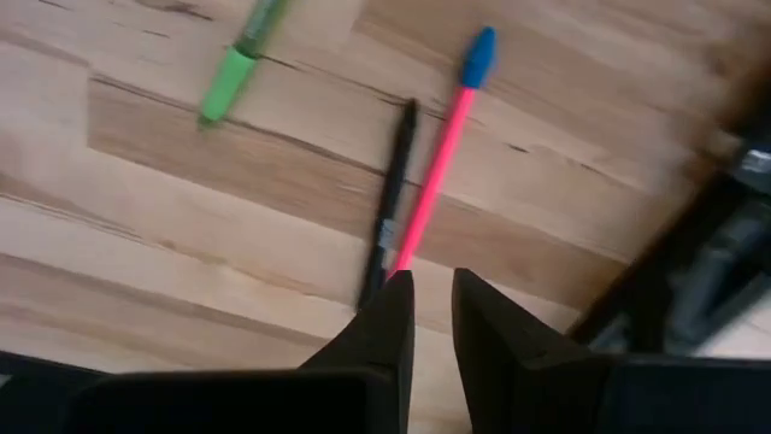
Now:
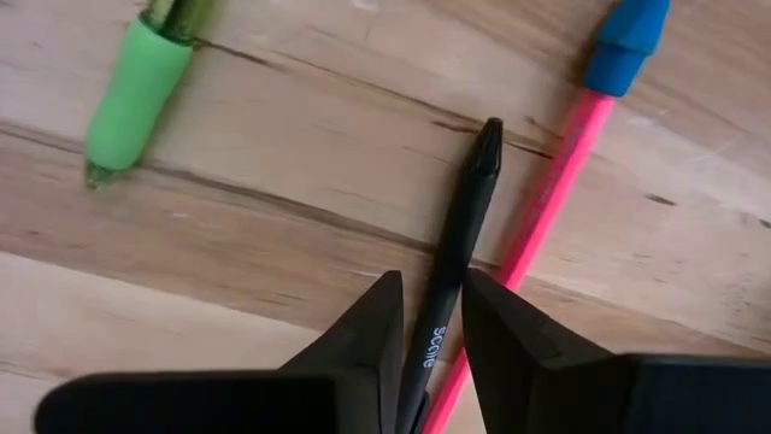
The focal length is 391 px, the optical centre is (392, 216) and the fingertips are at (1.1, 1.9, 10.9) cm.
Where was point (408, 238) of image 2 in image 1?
[369, 166]
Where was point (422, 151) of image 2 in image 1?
[374, 115]
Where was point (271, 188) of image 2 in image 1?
[291, 133]
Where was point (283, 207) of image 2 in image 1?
[297, 145]
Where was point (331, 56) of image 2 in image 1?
[326, 63]
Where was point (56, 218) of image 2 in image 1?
[176, 148]
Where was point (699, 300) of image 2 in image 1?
[552, 215]
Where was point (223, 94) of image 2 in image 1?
[270, 83]
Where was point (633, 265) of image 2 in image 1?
[508, 191]
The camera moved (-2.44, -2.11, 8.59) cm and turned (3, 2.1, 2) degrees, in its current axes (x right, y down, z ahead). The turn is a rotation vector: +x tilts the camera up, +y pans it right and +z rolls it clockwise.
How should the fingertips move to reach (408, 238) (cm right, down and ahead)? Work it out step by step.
Match in image 1: (369, 166)
Lens distortion: small
Without the rotation = (369, 166) rotated by (-3, -2.1, -2) degrees = (353, 188)
Shift in x = 353 - 408 = -55 px
Pixels from centre = 353 - 392 = -39 px
Depth = (focal length · move right - pixels from centre · move ahead) / shift = (391 · (-2.44) - (-39) · 8.59) / (-55) = (-954.04 - (-335.01)) / (-55) = -619.03 / (-55) = 11.3 cm
Right of the camera = (x - centre x) · depth / focal length = (408 - 392) · 11.3 / 391 = 0.5 cm
Down from the camera = (y - centre y) · depth / focal length = (238 - 216) · 11.3 / 391 = 0.6 cm
Offset = (right, down, depth) - fingertips = (0.5, 0.6, 11.3) - (1.1, 1.9, 10.9) = (-0.6, -1.3, 0.4) cm
Between the fingers? maybe
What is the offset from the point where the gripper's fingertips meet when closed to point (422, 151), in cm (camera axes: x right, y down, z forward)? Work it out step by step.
Match in image 1: (374, 115)
Lens distortion: small
Without the rotation = (374, 115) rotated by (-3, -2.1, -2) degrees = (357, 137)
Shift in x = 357 - 422 = -65 px
Pixels from centre = 357 - 392 = -35 px
Depth = (focal length · move right - pixels from centre · move ahead) / shift = (391 · (-2.44) - (-35) · 8.59) / (-65) = (-954.04 - (-300.65)) / (-65) = -653.39 / (-65) = 10.1 cm
Right of the camera = (x - centre x) · depth / focal length = (422 - 392) · 10.1 / 391 = 0.8 cm
Down from the camera = (y - centre y) · depth / focal length = (151 - 216) · 10.1 / 391 = -1.7 cm
Offset = (right, down, depth) - fingertips = (0.8, -1.7, 10.1) - (1.1, 1.9, 10.9) = (-0.3, -3.6, -0.8) cm
Between the fingers? no
